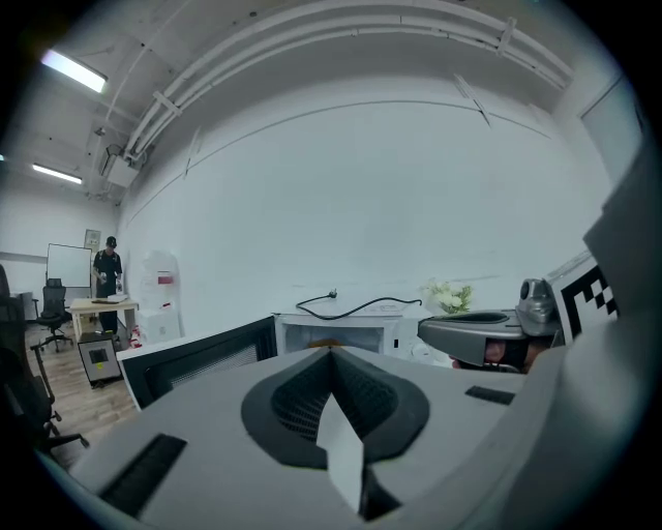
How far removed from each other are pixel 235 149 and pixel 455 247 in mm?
1648

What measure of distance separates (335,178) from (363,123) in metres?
0.430

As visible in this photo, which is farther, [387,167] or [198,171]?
[198,171]

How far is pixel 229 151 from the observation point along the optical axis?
998 millimetres

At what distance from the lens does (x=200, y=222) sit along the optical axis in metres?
1.022

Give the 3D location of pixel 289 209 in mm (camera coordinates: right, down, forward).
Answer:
(-232, -301, 813)

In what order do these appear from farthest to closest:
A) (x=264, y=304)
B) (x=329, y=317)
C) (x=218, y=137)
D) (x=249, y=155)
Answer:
(x=218, y=137) > (x=249, y=155) > (x=264, y=304) > (x=329, y=317)

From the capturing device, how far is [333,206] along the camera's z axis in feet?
2.468

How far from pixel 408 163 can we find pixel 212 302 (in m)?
1.497

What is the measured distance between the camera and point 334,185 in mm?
756

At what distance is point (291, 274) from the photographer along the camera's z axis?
2.591ft

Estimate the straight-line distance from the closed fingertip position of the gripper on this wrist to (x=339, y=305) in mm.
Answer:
490

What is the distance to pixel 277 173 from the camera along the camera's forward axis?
850 millimetres

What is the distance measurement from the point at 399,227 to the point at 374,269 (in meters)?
0.229

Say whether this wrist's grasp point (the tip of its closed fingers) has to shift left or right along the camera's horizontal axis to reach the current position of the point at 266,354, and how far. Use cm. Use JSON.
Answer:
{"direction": "left", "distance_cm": 19.5}

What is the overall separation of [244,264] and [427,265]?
987 mm

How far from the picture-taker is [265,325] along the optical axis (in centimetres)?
39.1

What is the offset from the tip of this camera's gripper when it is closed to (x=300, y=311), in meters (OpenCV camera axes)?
(-0.101, 0.087, 0.344)

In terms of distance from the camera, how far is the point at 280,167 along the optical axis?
84.8 cm

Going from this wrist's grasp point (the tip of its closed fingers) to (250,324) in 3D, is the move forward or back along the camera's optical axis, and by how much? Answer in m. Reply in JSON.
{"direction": "forward", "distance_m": 0.238}

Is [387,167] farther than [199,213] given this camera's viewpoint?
No

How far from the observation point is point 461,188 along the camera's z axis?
1.982 ft

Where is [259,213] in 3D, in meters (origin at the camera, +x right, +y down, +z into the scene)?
(-0.434, -0.305, 0.864)

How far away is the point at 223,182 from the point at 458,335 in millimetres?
1451

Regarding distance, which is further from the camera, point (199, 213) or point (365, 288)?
point (199, 213)

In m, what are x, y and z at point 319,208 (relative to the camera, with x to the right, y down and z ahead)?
(-0.063, -0.286, 0.770)

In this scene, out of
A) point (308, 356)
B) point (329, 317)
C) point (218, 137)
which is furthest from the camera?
point (218, 137)
